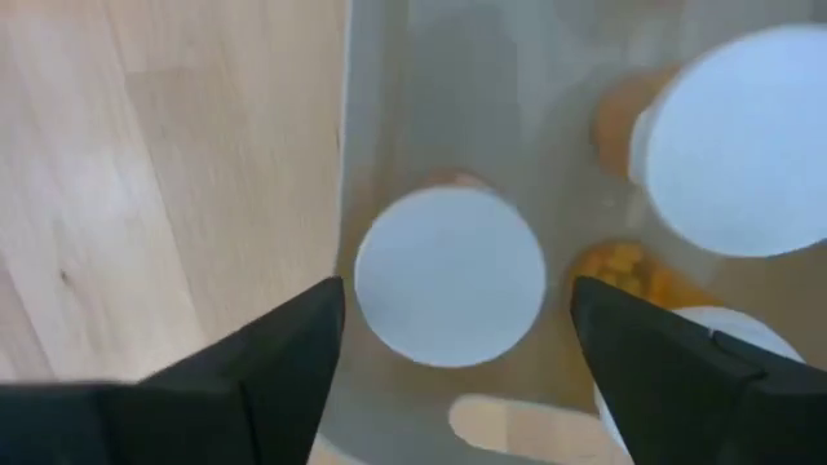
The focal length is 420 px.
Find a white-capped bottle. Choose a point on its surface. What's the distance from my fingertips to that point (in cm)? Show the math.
Where the fingertips would meet: at (453, 303), depth ≈ 10.9 cm
White-capped bottle: at (450, 279), depth ≈ 9.2 cm
Ahead = object depth - fingertip depth = 9.2 - 10.9 = -1.7 cm
Right of the fingertips ≈ -0.2 cm
Down from the fingertips ≈ -0.8 cm
Distance = √(ahead² + right² + down²) = √((-1.7)² + (-0.2)² + (-0.8)²) = 1.9 cm
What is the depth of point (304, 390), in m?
0.08
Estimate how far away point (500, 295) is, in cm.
9.2
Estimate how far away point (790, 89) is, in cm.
7.6
